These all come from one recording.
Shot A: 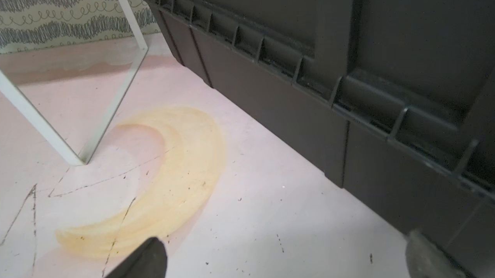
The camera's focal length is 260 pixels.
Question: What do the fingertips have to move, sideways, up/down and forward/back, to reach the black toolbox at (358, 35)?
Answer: From the current fingertip position, the black toolbox at (358, 35) is reached by moving 3.2cm right, 6.1cm up and 5.3cm forward.

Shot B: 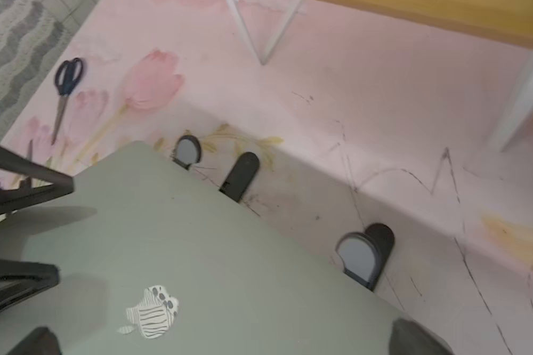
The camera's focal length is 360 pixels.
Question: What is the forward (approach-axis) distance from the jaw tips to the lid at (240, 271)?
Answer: Projected onto the approach axis, the distance from the fingertips to the lid at (240, 271) comes to 11.9cm.

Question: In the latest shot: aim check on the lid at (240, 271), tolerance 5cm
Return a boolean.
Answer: false

